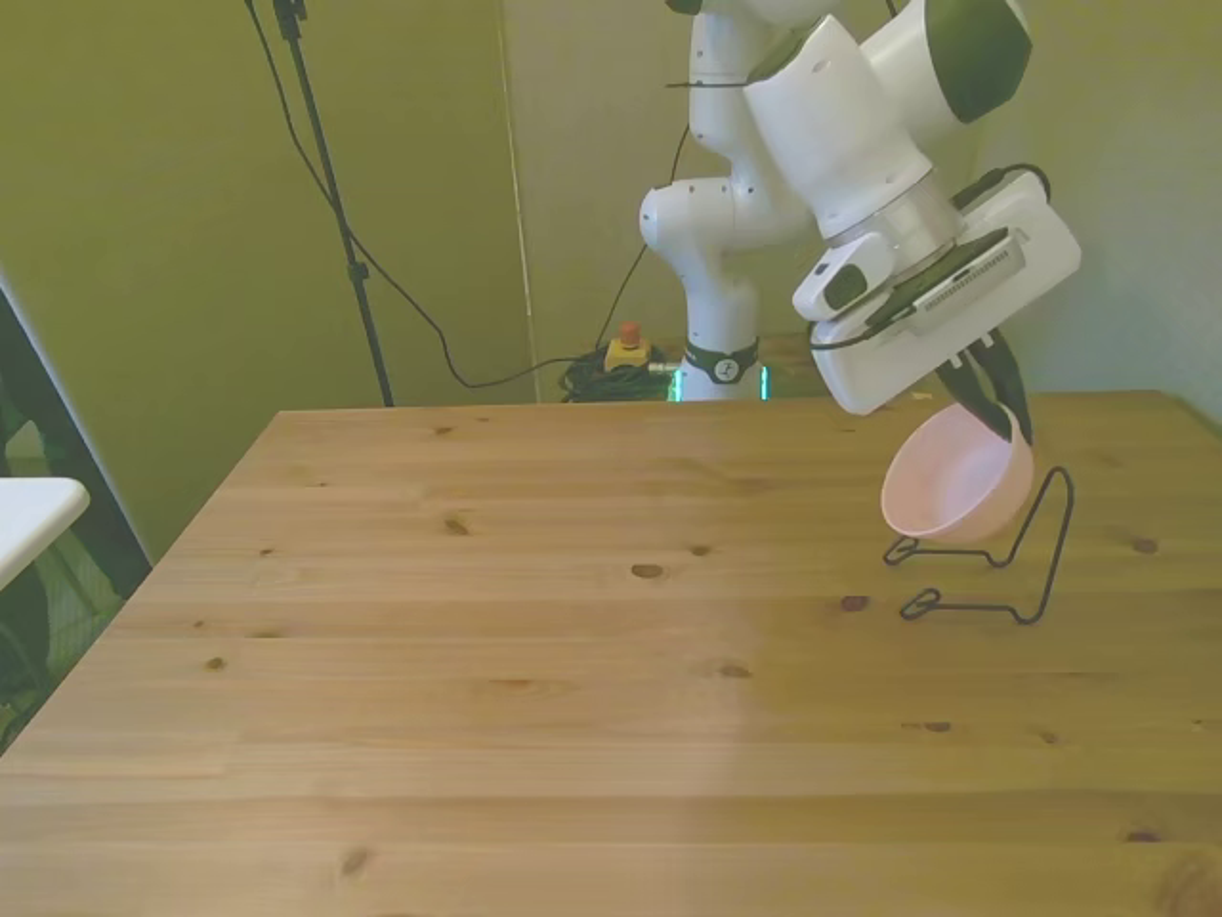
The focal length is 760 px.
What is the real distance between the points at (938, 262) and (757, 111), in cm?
16.5
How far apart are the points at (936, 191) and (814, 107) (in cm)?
10.2
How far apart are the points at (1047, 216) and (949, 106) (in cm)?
10.5
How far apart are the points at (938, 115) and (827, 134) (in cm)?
11.2
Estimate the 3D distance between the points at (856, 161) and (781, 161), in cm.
5.3
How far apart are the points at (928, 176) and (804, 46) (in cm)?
11.9
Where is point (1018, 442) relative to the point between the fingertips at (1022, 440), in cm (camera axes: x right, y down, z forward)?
-0.9, 0.2, -1.1
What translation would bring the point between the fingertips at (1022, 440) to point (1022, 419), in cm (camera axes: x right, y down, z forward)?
-0.8, -1.6, -1.5
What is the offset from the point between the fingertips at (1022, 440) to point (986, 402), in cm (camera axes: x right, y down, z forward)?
-3.7, -2.8, -1.8
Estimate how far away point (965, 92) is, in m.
0.533
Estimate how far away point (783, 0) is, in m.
0.693
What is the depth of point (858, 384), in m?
0.561
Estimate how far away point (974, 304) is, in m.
0.548
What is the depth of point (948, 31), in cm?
51.7
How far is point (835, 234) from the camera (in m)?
0.549
